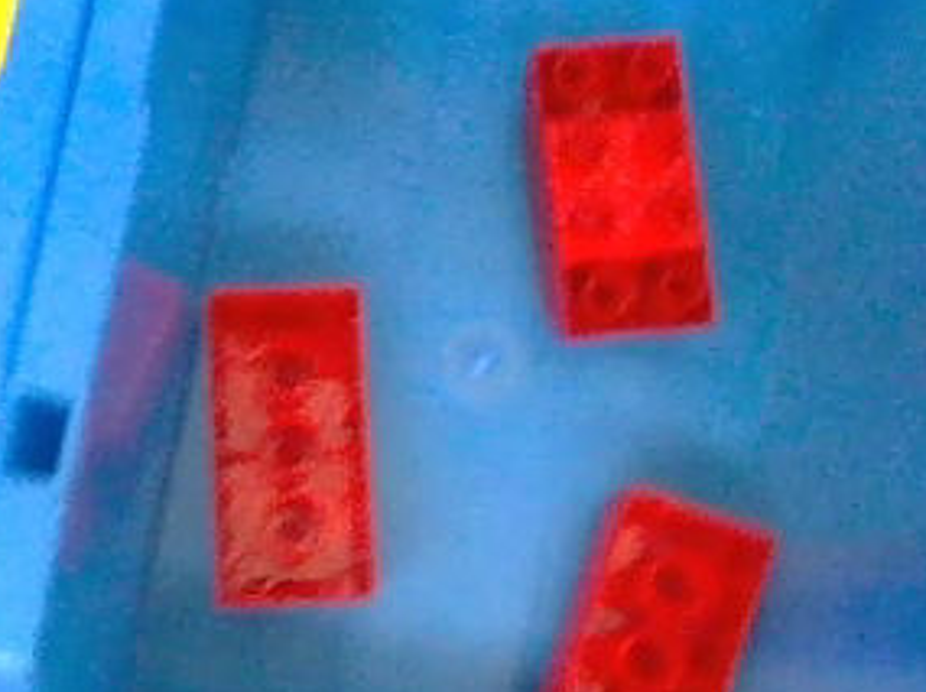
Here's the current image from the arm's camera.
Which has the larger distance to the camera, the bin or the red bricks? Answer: The red bricks
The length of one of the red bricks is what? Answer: 2.5 inches
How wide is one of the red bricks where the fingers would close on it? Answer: 1.3 inches
